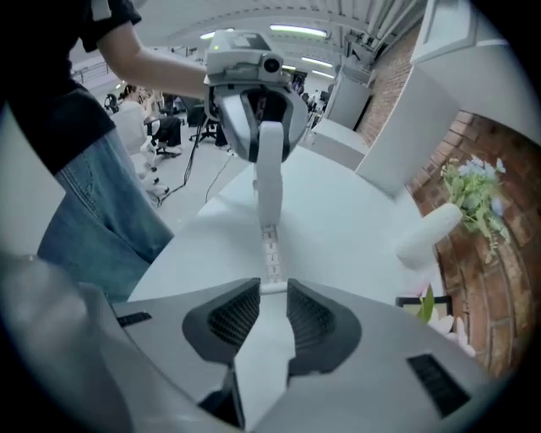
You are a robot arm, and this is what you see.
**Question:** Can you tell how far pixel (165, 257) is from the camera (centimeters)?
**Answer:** 17.4 cm

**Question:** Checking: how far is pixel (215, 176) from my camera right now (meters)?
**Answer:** 1.462 m

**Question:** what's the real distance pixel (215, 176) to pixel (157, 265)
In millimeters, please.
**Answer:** 1517 mm

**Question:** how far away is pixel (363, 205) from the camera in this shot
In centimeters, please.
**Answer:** 36.5 cm

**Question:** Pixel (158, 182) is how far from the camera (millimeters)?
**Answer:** 1247 mm

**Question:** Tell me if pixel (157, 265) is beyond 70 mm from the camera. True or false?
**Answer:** True

